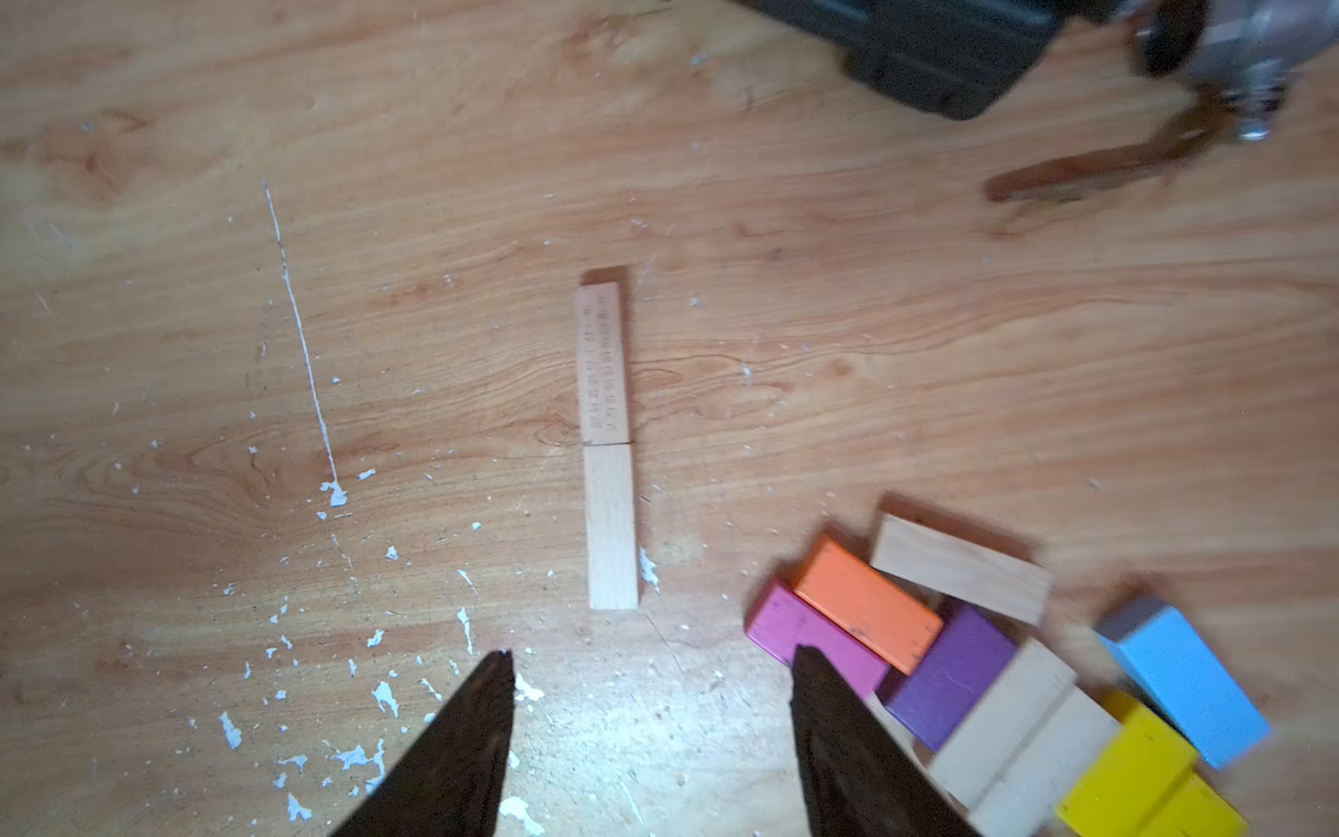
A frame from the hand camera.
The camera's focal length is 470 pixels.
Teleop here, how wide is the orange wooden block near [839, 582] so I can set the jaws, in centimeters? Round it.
3 centimeters.

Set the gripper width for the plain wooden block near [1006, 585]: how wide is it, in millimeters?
25 millimeters.

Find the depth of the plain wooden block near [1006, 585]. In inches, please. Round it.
8 inches.

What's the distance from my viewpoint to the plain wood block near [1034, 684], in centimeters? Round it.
21 centimeters.

